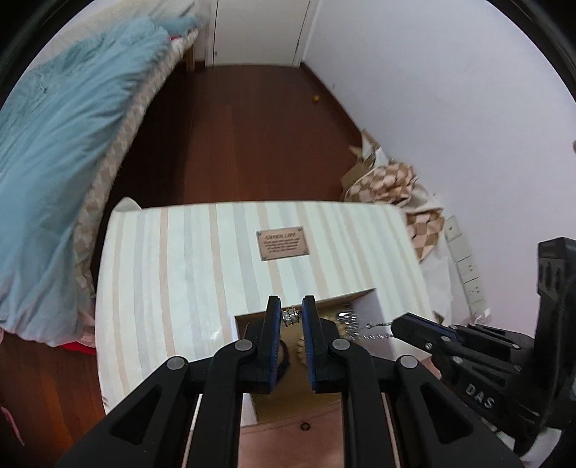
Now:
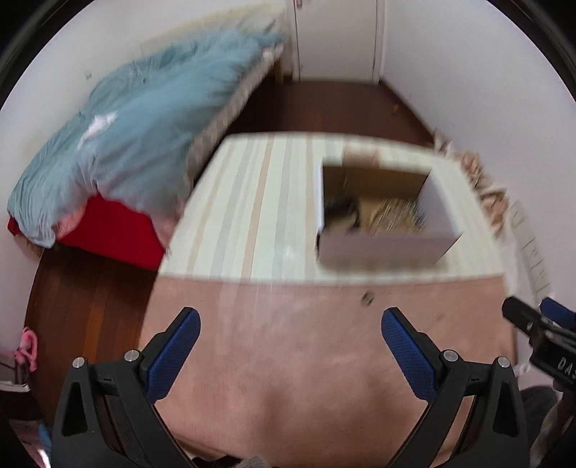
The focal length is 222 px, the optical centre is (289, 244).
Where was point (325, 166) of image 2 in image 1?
[240, 317]
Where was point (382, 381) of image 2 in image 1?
out of view
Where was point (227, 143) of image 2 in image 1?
[114, 224]
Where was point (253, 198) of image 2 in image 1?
[161, 332]
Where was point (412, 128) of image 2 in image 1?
[336, 121]
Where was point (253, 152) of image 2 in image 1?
[146, 243]
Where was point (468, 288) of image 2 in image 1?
hidden
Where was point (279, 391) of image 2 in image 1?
out of view
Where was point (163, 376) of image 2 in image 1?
on the gripper
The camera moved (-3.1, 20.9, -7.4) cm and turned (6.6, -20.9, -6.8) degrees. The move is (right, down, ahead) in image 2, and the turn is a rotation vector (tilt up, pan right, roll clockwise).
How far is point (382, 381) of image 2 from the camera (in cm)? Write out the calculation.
Same point in image 1: out of view, so can't triangulate
Depth ≈ 20.0 cm
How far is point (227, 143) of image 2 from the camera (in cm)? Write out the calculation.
Same point in image 1: (114, 224)
Lens distortion: too large to triangulate
Depth ≈ 45.2 cm
